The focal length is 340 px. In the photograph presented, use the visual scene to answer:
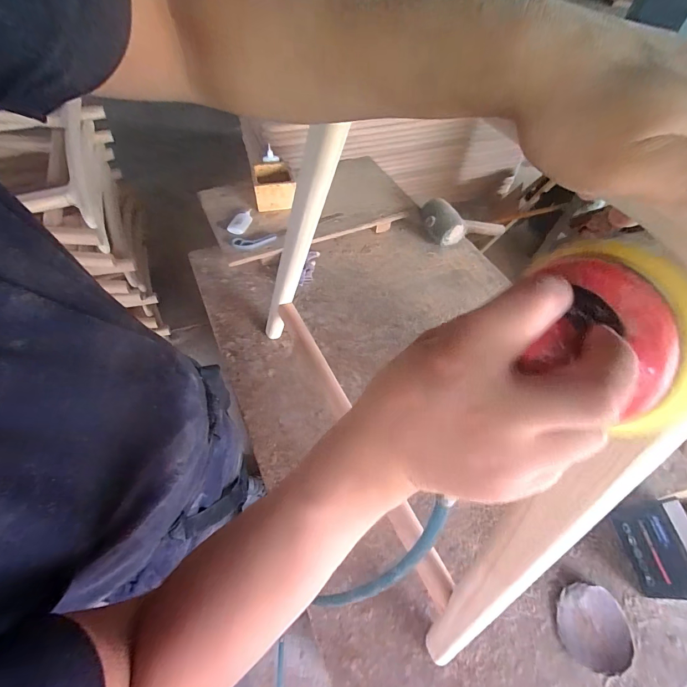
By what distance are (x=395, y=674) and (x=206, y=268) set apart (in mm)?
901

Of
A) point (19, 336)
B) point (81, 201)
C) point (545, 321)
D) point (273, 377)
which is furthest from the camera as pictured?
point (81, 201)

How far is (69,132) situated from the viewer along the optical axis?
1.032 meters

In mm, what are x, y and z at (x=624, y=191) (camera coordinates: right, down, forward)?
(131, -71, 160)

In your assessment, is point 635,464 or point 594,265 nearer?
point 594,265

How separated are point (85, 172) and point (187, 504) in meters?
1.199

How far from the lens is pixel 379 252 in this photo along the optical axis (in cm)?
101.0

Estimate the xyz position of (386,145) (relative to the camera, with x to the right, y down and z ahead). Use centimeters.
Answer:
(20.5, -94.7, 163.4)

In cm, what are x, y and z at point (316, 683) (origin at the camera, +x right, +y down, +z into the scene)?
(-8.0, 99.0, 101.6)

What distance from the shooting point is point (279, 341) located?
0.816m

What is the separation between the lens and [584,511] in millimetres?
250

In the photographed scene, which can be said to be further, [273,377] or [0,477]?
[273,377]

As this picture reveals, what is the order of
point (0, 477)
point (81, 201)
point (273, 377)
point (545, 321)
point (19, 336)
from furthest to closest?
point (81, 201), point (273, 377), point (19, 336), point (0, 477), point (545, 321)

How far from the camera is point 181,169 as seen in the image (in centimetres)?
203.0

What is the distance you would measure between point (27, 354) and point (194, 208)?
2.138 meters

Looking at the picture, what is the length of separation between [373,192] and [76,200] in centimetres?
80.7

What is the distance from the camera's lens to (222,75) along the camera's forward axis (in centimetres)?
22.3

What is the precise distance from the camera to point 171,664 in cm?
21.0

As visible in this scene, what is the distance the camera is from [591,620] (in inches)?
21.47

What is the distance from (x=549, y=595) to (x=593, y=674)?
3.78 inches

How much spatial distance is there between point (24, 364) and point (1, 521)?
89 mm

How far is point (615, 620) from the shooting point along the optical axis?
1.774 ft
